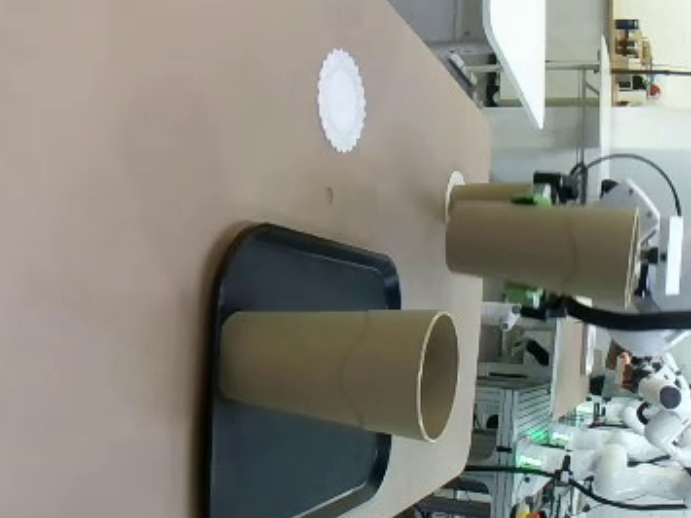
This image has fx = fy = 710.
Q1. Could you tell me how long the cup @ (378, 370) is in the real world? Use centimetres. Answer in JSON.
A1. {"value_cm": 16.7}

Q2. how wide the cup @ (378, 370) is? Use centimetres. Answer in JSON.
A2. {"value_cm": 7.1}

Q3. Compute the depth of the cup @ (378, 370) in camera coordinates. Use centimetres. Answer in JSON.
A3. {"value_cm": 42.7}

